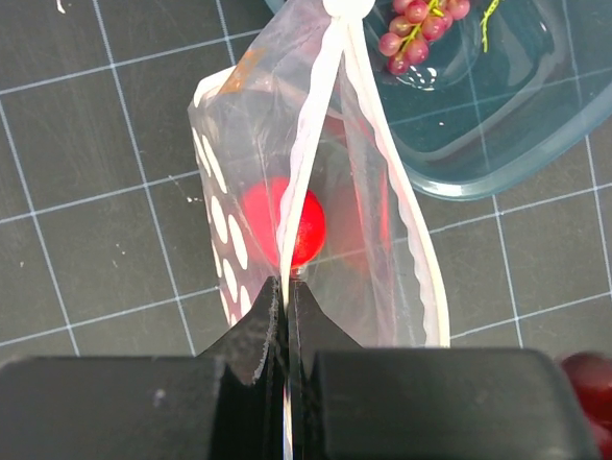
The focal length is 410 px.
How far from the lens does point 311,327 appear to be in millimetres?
97

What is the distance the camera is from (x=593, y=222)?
1.350 ft

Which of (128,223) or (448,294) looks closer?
(128,223)

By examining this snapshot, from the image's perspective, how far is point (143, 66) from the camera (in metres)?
0.36

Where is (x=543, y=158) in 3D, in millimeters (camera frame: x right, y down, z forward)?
(183, -55, 318)

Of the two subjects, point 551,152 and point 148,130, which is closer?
point 551,152

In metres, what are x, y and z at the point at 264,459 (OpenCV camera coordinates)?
(-0.007, 0.037, 0.065)

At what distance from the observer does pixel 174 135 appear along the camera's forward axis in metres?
0.37

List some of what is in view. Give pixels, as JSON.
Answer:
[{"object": "zipper", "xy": [312, 117]}]

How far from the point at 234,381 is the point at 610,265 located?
1.611 ft

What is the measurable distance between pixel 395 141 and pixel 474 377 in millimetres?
369

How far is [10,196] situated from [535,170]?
441 millimetres

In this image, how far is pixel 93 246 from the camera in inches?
14.41

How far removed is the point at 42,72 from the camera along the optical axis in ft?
1.15

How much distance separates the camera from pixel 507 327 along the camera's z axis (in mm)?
411

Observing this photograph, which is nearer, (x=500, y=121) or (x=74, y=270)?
(x=74, y=270)

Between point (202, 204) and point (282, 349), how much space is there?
0.983 feet

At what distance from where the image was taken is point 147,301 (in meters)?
0.38
